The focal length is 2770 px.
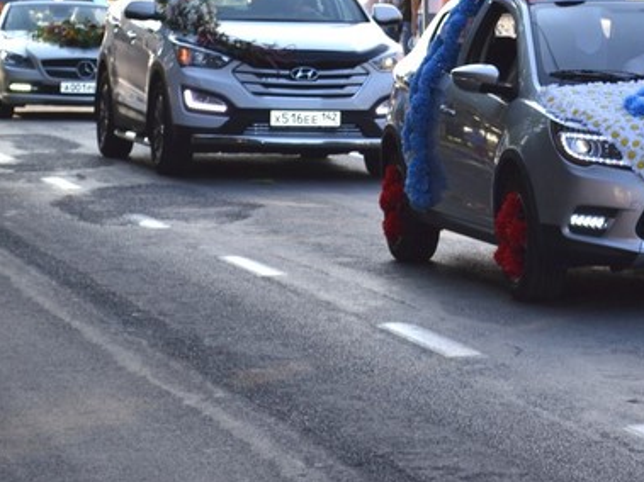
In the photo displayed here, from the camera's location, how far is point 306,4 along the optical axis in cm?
2356

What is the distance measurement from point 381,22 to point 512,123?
8812mm

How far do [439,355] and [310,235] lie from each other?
5.86m

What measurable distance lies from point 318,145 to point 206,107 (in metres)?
0.95

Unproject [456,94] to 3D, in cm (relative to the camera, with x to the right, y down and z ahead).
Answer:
(71, -78, 1462)

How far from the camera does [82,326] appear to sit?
42.1ft

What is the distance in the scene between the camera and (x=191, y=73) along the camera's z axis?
22296 mm

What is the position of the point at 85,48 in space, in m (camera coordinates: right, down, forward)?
(-2.73, -2.23, 32.21)

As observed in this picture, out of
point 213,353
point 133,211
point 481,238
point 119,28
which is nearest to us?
point 213,353

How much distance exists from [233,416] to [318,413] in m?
0.31

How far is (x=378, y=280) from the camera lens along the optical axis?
1469 cm

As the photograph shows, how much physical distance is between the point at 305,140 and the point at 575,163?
910 cm

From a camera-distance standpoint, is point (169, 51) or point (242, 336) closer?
point (242, 336)

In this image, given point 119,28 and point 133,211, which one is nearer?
point 133,211

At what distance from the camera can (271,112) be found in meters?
22.1

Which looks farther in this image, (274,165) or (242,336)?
(274,165)

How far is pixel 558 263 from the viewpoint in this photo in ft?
43.5

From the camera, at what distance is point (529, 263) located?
43.8ft

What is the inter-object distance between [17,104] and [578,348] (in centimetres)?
2081

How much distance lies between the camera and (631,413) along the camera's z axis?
10014 millimetres

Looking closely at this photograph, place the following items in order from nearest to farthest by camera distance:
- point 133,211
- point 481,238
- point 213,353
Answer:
point 213,353
point 481,238
point 133,211

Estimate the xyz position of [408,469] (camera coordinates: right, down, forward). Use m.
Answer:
(0.28, 0.73, 8.91)

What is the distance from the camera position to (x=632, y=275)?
1493cm
